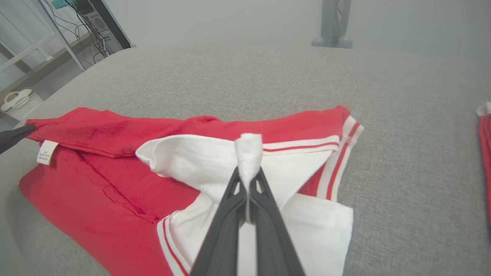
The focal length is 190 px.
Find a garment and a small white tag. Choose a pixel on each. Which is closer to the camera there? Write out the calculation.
Garment: pixel (98, 194), depth ~ 19.2 cm
Small white tag: pixel (48, 146), depth ~ 24.0 cm
Compare the depths: 19.2 < 24.0
Closer to the camera: garment
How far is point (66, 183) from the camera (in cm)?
21.3
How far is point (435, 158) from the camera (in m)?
0.152
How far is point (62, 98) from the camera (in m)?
0.456
